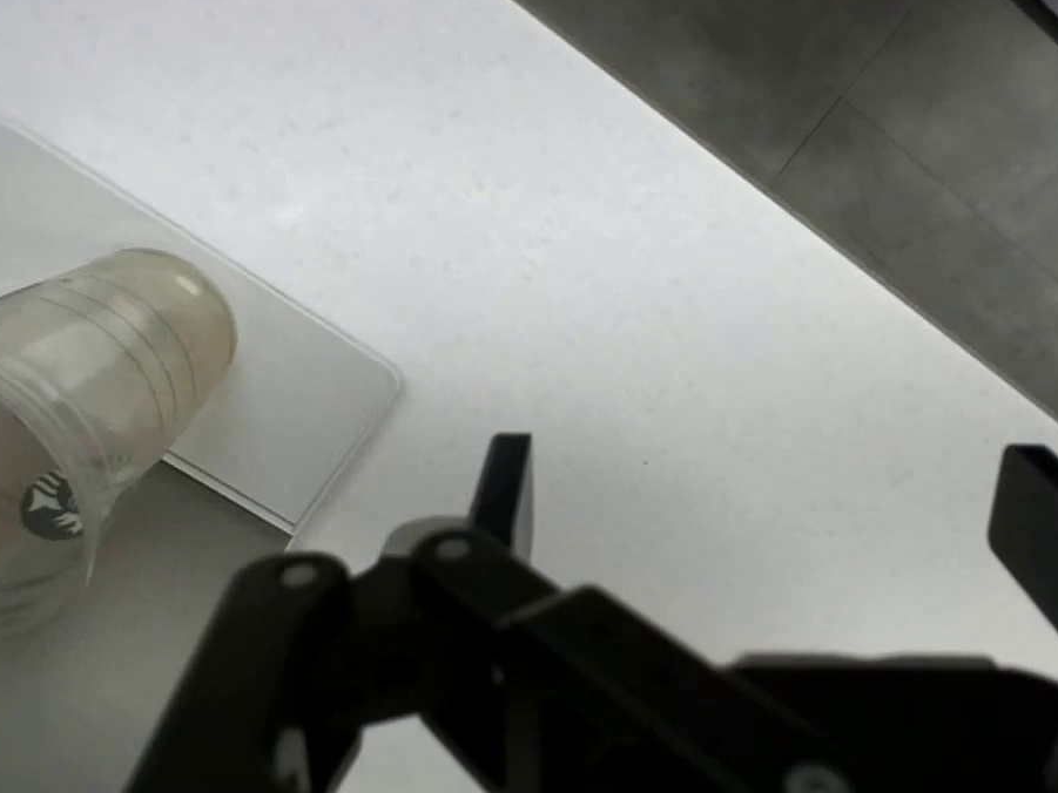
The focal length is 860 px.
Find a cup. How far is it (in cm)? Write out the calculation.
Position in the image: (118, 358)
Opposite edges: (44, 282), (44, 623)
Apparent span = 623 - 282 = 341 px
Real span ≈ 10.4 cm
Depth = focal length × real span / apparent span = 860 × 10.4 / 341 = 26.2 cm
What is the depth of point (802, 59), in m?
1.151
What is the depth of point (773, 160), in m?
1.204
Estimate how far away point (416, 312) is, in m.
0.371
